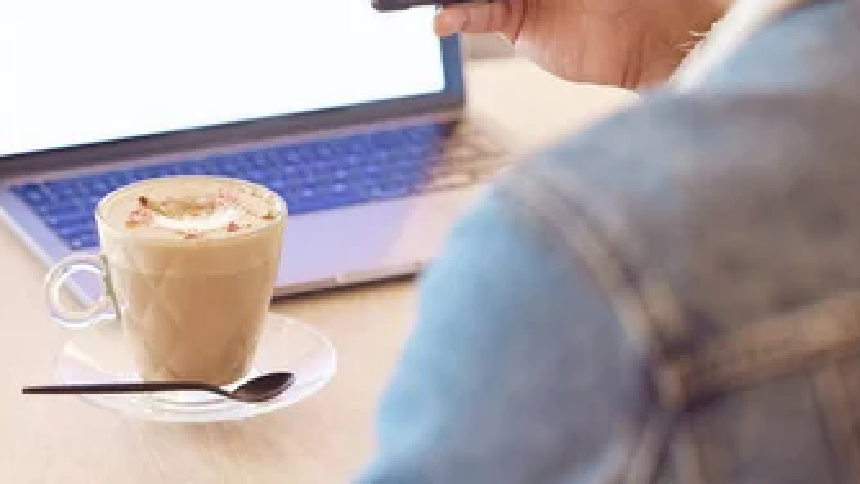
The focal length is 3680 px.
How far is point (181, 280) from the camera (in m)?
1.602
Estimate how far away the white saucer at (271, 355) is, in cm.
162.8
